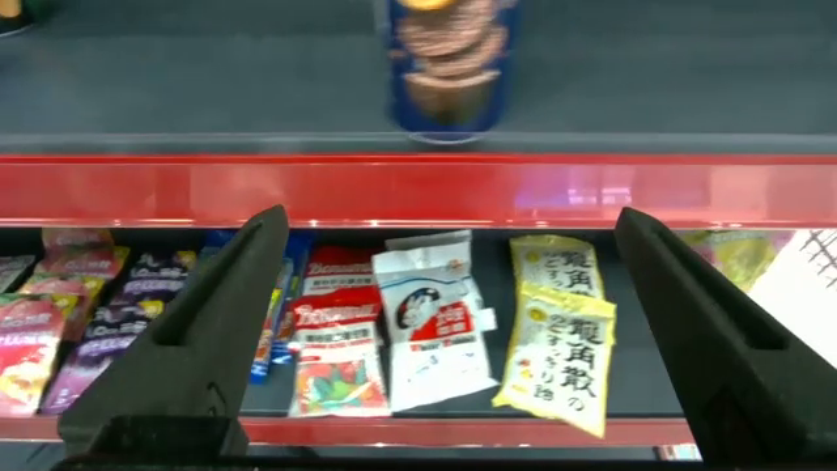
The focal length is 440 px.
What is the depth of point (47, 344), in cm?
59.6
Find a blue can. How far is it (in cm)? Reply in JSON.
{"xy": [451, 39], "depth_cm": 19.0}
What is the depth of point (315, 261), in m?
0.696
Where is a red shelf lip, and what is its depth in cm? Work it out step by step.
Location: (341, 190)
Endpoints: (418, 153), (418, 225)
Apparent size = 225 - 153 = 72 px
Physical size ≈ 3.9 cm
Distance = focal length * physical size / apparent size = 440 * 3.9 / 72 = 23.8 cm
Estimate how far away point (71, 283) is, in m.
0.659
